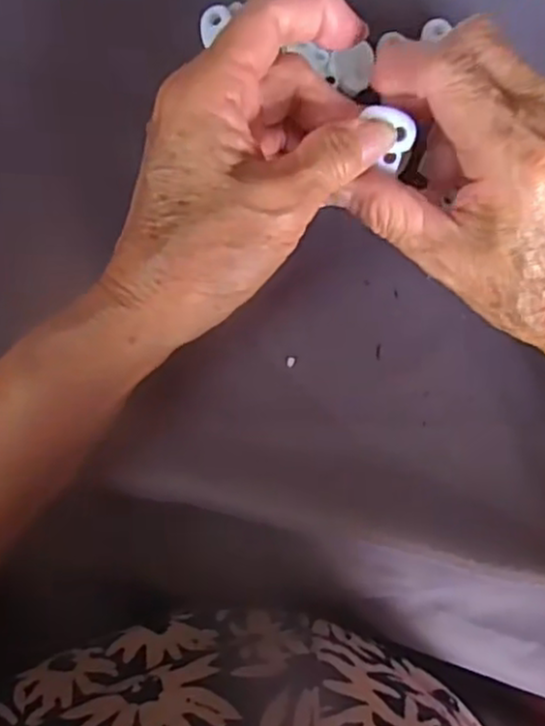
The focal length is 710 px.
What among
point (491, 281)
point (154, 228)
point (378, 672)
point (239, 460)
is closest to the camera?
point (154, 228)

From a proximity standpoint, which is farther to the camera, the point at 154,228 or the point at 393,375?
the point at 393,375

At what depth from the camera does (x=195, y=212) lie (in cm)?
23.3

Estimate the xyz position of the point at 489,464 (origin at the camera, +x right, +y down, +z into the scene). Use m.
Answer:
(0.094, 0.045, 0.309)

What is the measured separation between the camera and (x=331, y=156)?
0.810 feet

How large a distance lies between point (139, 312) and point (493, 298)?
13.1cm

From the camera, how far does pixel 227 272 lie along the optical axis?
235mm

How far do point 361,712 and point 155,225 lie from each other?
0.720ft

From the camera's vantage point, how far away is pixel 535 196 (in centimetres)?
23.7

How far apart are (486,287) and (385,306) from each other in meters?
0.06

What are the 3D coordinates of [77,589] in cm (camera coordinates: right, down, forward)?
(-10.1, 11.7, 35.8)

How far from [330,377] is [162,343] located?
94 mm

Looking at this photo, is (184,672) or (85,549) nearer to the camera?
(184,672)

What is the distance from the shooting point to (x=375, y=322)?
31.2 cm

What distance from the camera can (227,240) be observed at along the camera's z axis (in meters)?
0.23

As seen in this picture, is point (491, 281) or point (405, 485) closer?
point (491, 281)

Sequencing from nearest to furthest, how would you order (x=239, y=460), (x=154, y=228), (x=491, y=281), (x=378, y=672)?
(x=154, y=228)
(x=491, y=281)
(x=239, y=460)
(x=378, y=672)

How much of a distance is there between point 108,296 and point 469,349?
0.527ft

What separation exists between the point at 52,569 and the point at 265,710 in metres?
0.14

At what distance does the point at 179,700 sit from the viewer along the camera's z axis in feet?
0.96

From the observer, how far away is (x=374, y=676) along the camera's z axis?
1.052 feet

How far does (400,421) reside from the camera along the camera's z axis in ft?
1.01

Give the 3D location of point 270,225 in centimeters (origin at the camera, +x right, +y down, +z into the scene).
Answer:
(-0.1, -4.6, 23.6)
